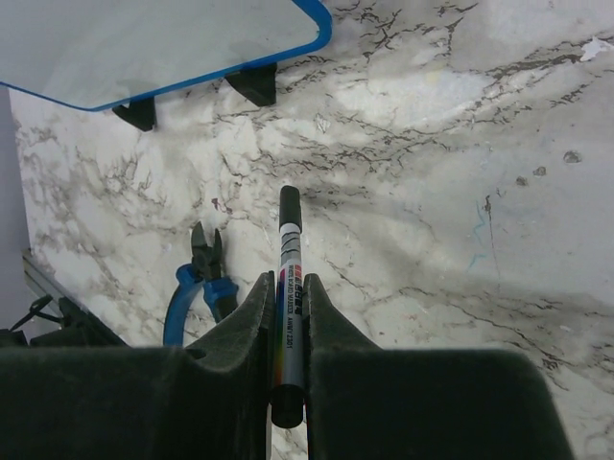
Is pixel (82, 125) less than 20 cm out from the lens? no
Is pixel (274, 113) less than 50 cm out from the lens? yes
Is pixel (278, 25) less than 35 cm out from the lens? yes
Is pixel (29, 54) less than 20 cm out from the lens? no
